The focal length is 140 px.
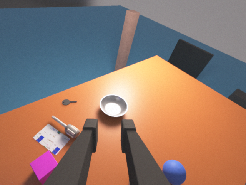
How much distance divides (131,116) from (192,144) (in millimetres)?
212

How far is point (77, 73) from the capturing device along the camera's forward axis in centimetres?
197.3

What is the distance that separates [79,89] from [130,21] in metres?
1.090

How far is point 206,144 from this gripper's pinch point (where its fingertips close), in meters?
0.481

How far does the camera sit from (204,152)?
1.459 feet

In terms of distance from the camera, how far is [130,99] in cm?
54.0

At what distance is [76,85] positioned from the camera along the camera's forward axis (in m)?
1.798

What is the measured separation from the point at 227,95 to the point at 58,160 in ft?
9.063

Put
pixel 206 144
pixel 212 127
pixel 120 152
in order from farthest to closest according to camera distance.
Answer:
pixel 212 127, pixel 206 144, pixel 120 152

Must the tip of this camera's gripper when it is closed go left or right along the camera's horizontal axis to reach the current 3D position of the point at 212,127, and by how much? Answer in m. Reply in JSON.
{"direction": "right", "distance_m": 0.340}

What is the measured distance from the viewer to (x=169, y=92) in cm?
62.4

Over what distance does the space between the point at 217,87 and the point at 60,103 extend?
9.063 feet

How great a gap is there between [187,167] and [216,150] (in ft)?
0.442

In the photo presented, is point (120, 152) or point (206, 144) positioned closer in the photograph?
point (120, 152)

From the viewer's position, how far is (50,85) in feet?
5.557

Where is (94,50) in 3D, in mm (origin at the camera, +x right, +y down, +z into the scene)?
(-551, -801, 2548)

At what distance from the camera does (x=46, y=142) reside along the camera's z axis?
1.155ft

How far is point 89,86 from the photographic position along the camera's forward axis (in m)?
0.542

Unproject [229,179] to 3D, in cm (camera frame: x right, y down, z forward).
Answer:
(29.4, 24.1, 40.3)

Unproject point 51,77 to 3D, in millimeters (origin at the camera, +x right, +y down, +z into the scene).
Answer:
(-987, -201, 1792)

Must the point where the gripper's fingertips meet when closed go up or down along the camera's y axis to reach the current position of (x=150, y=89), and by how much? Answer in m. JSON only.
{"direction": "up", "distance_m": 0.041}

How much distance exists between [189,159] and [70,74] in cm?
184.9

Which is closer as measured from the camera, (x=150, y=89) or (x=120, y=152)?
(x=120, y=152)

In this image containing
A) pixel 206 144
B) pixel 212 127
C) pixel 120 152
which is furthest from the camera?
pixel 212 127

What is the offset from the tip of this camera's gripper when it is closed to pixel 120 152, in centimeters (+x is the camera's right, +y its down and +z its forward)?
(0.1, 13.9, 27.6)

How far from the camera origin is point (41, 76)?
176.2cm
